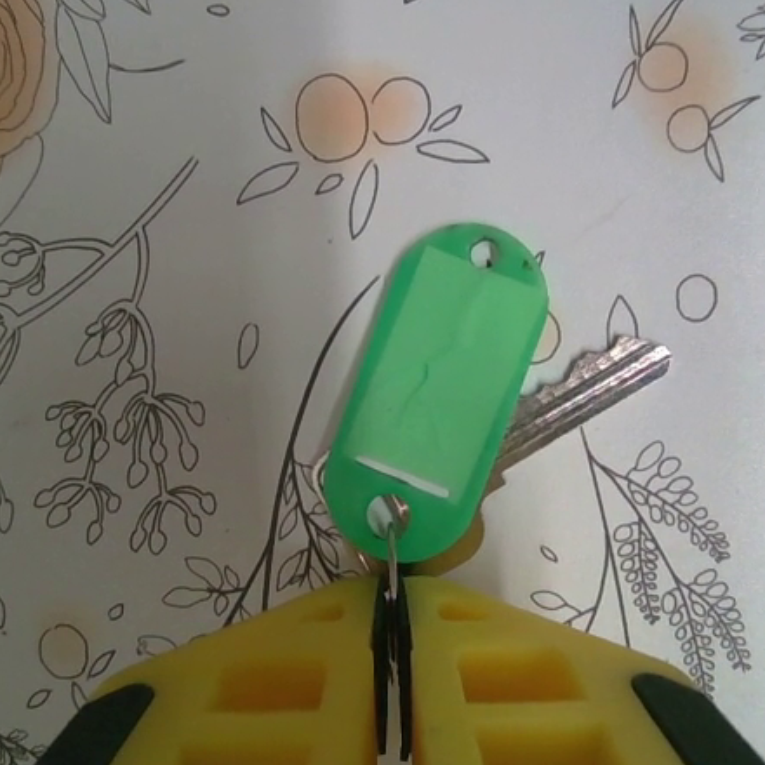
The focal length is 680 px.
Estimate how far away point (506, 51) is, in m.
0.095
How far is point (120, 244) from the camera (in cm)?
10.4
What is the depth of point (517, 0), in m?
0.094
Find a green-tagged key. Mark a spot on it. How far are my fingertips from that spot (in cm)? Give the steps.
Where the fingertips would meet: pixel (392, 607), depth ≈ 9.4 cm
Green-tagged key: pixel (444, 385), depth ≈ 9.4 cm
Ahead = object depth − fingertip depth = 9.4 − 9.4 = 0.0 cm
Right of the fingertips ≈ 0.7 cm
Down from the fingertips ≈ -3.1 cm
Total distance = √(ahead² + right² + down²) = √(0.0² + 0.7² + (-3.1)²) = 3.2 cm
